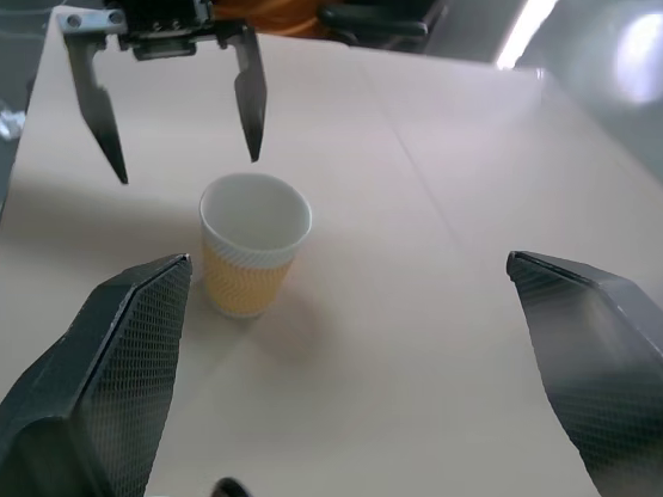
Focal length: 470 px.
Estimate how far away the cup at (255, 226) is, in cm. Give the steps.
Physical size: about 10.5 cm
Opposite edges: (255, 173), (255, 316)
Size in the image = 316 - 173 = 143 px
Depth = focal length * physical size / size in the image = 470 * 10.5 / 143 = 34.5 cm
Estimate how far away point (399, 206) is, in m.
0.494
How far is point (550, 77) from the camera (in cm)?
91.5
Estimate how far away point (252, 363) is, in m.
0.328
